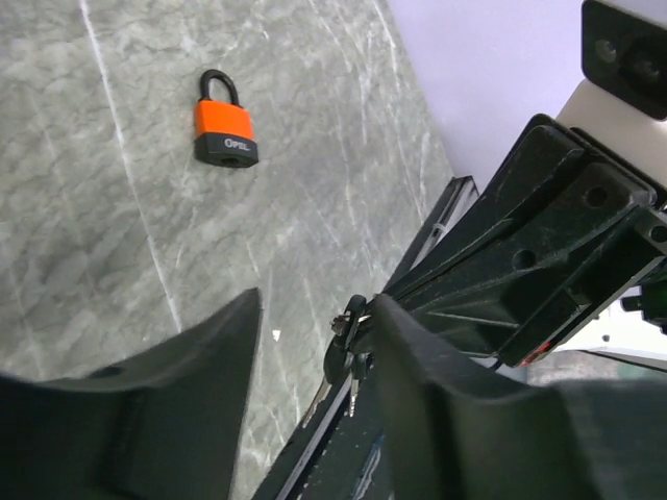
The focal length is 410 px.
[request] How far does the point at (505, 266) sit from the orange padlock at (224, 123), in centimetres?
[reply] approximately 21.9 cm
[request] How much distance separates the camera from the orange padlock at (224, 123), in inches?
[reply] approximately 11.5 in
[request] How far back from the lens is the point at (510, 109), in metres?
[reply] approximately 0.595 m
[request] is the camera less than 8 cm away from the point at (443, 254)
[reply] nope
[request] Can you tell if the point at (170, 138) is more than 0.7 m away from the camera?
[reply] nope
